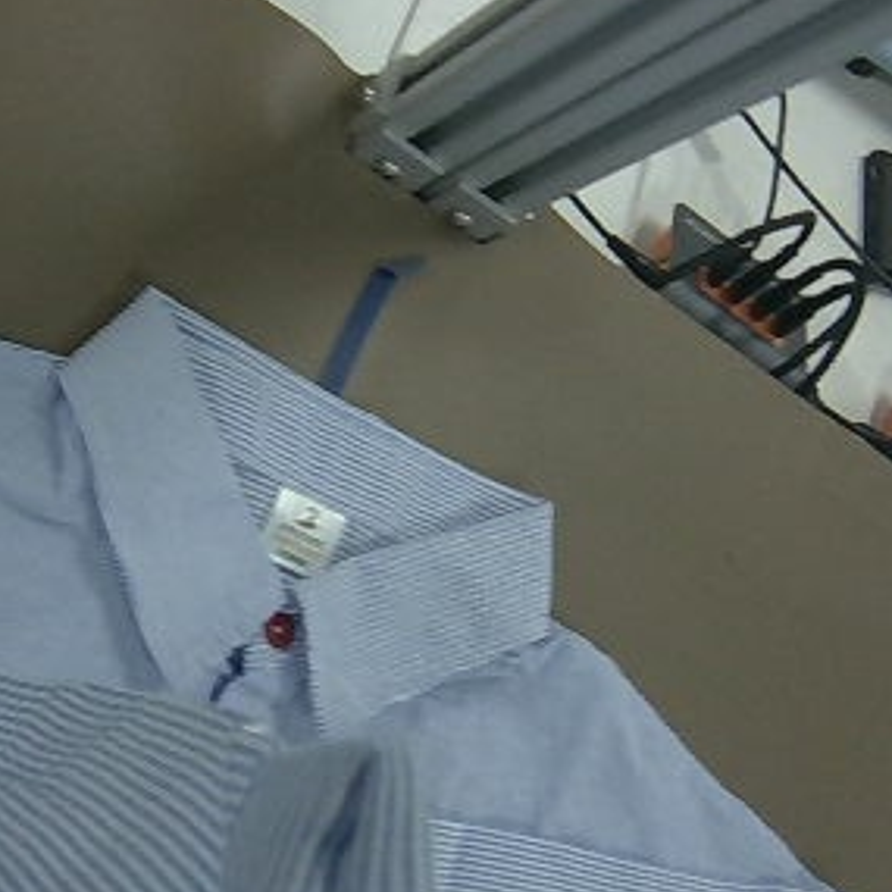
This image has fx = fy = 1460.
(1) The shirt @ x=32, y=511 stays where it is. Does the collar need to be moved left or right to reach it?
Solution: left
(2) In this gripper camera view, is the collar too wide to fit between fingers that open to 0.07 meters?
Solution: yep
